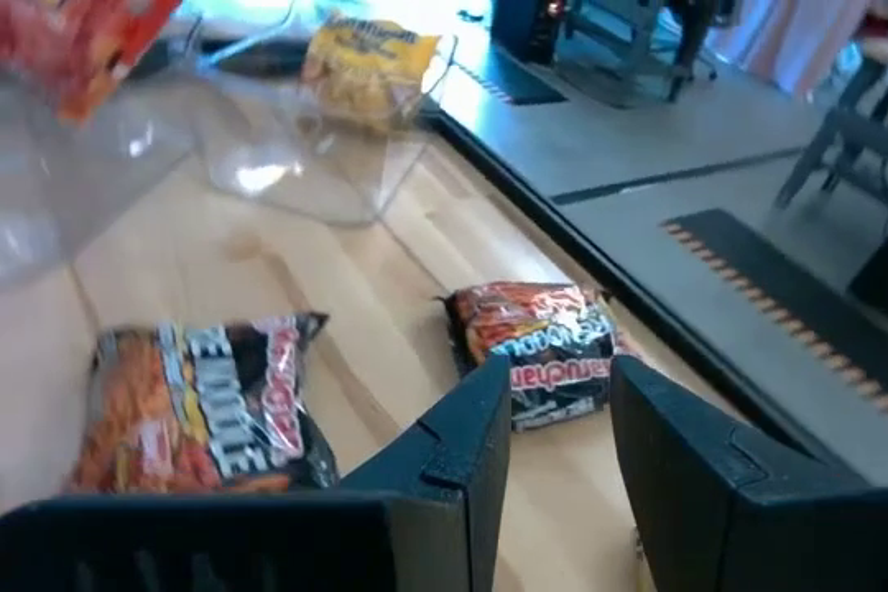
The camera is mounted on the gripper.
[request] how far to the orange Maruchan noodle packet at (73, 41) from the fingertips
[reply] 38.6 cm
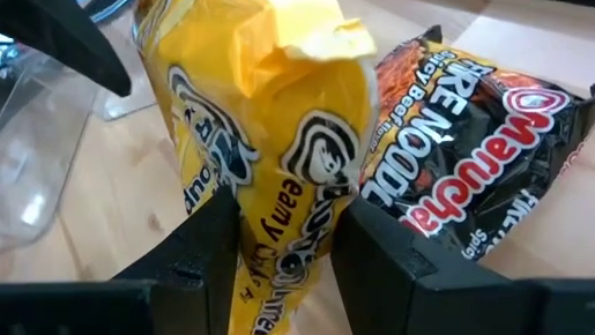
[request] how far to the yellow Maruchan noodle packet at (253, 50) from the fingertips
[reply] 5.3 cm
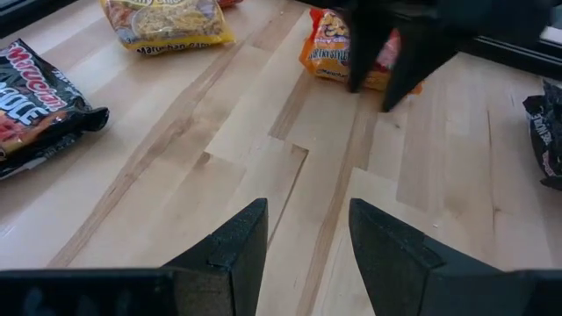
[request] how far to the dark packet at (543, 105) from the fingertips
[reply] 35.0 cm
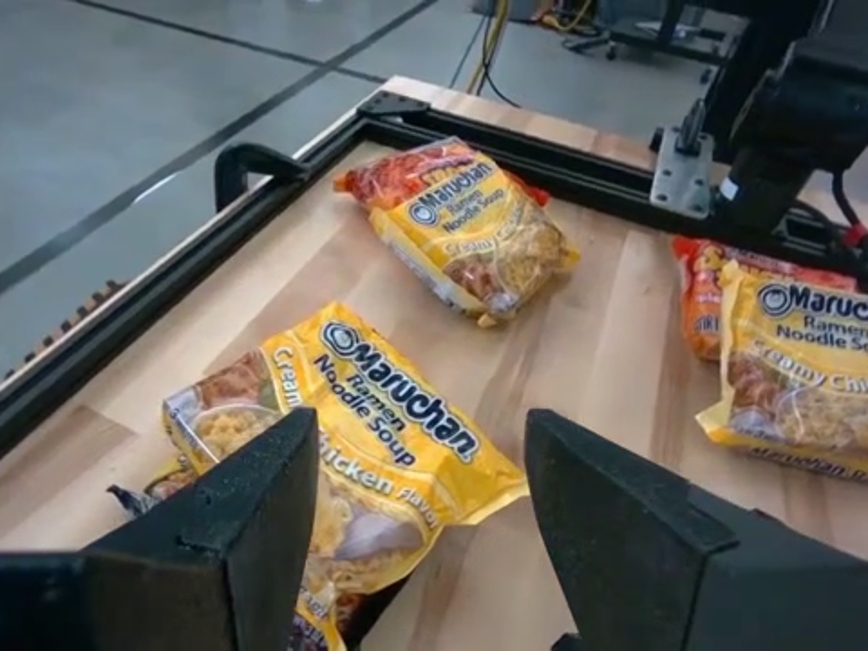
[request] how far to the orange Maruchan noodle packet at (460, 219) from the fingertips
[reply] 33.4 cm
